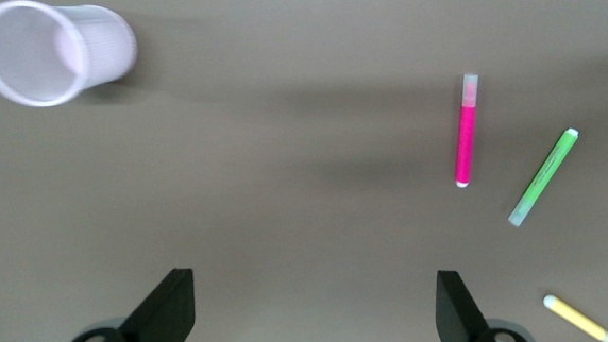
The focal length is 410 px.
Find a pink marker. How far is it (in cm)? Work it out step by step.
Pixel: (468, 114)
Edge pixels: (462, 187), (470, 75)
Size in the image = sqrt((470 - 462)^2 + (187 - 75)^2) = 112 px
Real size ≈ 13.1 cm
Depth = focal length * real size / size in the image = 410 * 13.1 / 112 = 48.0 cm
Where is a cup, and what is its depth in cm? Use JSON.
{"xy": [58, 52], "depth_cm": 43.5}
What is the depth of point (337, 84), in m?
0.454
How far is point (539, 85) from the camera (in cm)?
45.6
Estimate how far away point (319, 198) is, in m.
0.490
